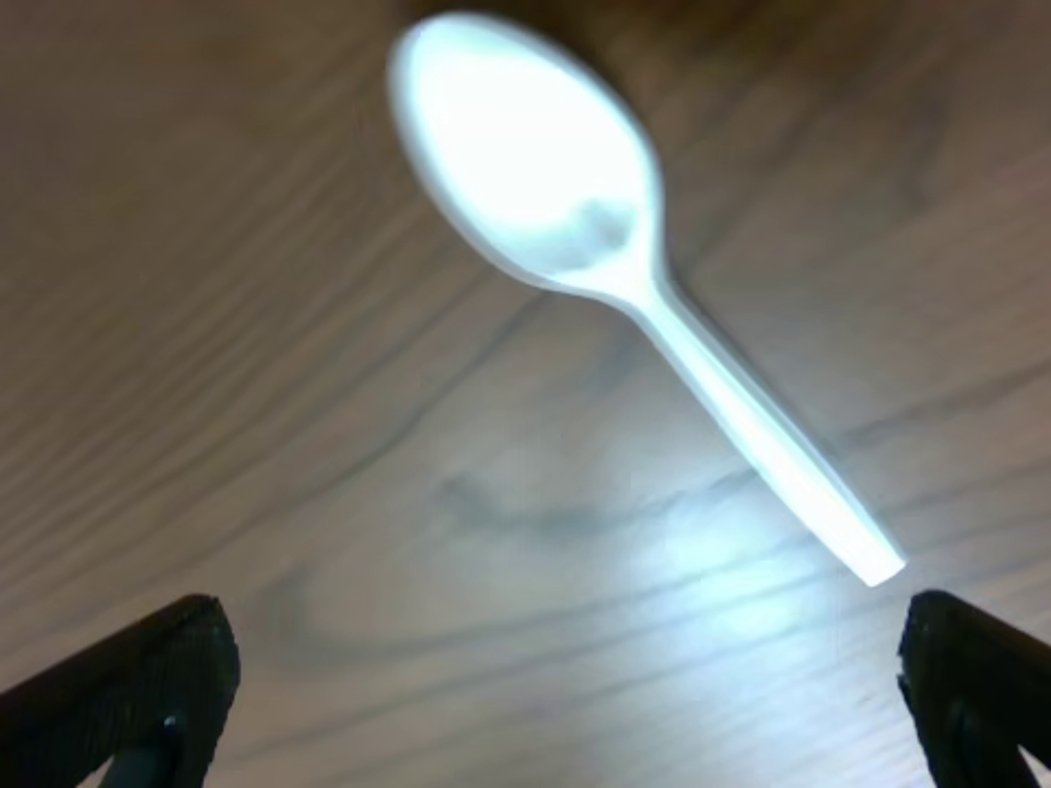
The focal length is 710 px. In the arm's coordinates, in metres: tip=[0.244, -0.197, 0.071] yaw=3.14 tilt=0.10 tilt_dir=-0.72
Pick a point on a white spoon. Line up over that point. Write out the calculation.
White spoon: pixel (528, 149)
Spot straight below the gripper: (580, 415)
Gap right in the image ≈ -0.011 m
Gap up in the image ≈ 0.061 m
Image right, in the arm's axes = (cos(yaw), sin(yaw)) = (cos(3.14), sin(3.14)) = (-1.000, 0.002)
Image up, in the arm's axes = (-sin(yaw), cos(yaw)) = (-0.002, -1.000)
Move = gap right × image right + gap up × image up = -0.011 × (-1.000, 0.002) + 0.061 × (-0.002, -1.000) = (0.011, -0.061) m
New position = tip + move = (0.244, -0.197) + (0.011, -0.061) = (0.255, -0.258) m
Length of the move = √(0.011² + (-0.061)²) = 0.062 m
Lined up before moving (within 0.02 m)? 0.062 ≥ 0.02, so no
